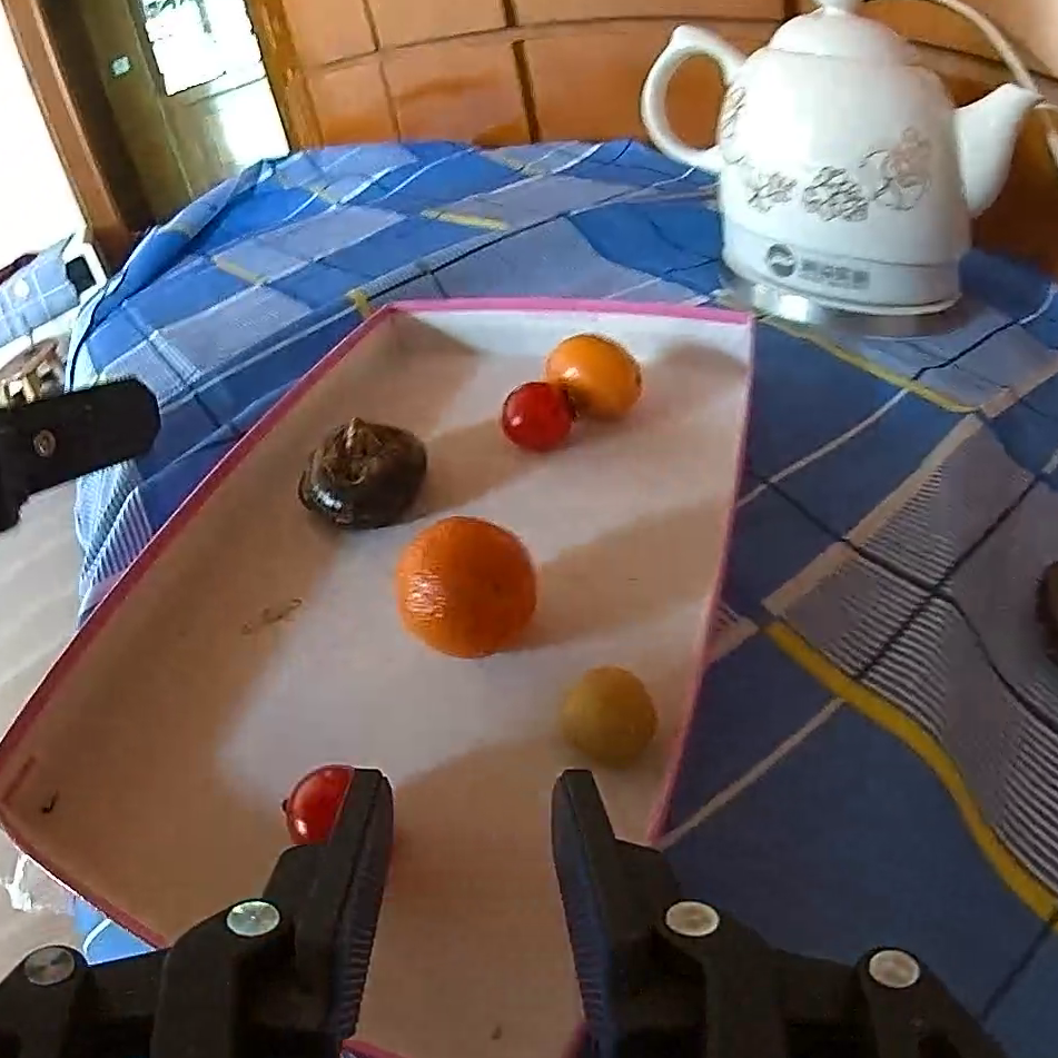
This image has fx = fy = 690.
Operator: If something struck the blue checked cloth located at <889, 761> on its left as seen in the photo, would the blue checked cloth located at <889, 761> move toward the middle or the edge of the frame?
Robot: the edge
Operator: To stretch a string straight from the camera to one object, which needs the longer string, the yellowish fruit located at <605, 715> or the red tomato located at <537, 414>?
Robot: the red tomato
